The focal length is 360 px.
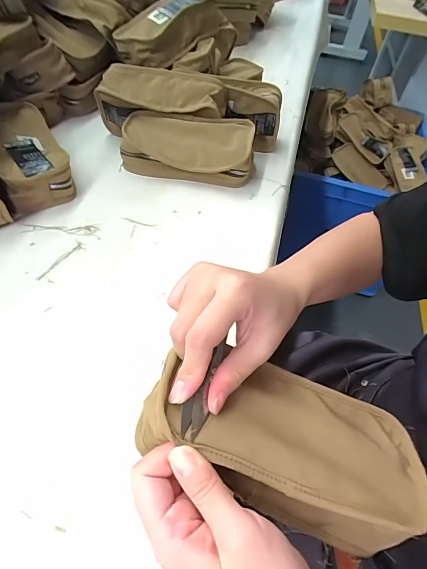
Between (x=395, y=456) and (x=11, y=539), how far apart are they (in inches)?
10.84

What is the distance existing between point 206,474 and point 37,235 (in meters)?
0.36

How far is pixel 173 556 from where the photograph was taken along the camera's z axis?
0.17 meters

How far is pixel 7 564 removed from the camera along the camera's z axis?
0.799 feet

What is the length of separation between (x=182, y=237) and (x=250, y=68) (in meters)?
0.43

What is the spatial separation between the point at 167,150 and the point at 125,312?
257 millimetres

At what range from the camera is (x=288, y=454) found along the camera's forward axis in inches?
8.48

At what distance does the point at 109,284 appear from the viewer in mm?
396

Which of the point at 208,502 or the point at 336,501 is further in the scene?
the point at 336,501

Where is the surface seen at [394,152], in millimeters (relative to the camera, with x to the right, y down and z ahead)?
(544, -397, 1073)

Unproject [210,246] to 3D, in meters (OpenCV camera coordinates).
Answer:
(-0.004, -0.048, 0.452)

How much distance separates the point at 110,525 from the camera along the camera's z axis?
265mm

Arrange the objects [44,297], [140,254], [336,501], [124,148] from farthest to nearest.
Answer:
[124,148] → [140,254] → [44,297] → [336,501]

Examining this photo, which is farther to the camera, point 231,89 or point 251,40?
point 251,40

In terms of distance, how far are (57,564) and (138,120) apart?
0.53 metres

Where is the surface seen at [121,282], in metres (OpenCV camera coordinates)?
(-0.103, -0.003, 0.399)

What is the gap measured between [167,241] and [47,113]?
0.36 meters

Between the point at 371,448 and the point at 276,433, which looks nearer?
the point at 276,433

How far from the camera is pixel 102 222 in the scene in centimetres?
45.3

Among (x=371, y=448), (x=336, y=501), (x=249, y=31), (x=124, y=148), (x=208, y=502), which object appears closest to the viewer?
(x=208, y=502)

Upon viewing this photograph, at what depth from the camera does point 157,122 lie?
1.747 ft

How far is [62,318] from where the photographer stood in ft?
1.21

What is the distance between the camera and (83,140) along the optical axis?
57.9 cm
